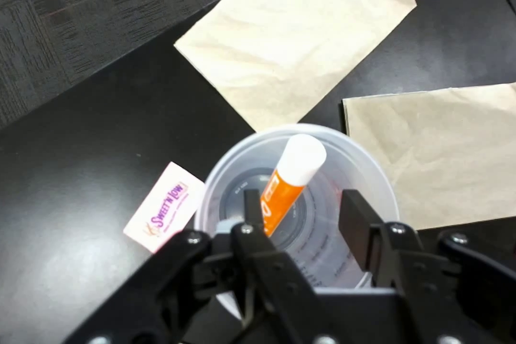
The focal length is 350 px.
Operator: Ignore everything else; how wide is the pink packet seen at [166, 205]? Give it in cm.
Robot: 3.5 cm, roughly.
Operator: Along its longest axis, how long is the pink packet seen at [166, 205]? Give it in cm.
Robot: 6.2 cm.
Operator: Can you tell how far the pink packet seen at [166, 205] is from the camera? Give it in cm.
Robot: Close to 25.5 cm.
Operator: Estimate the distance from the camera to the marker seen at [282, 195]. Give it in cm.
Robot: That's 17.7 cm.
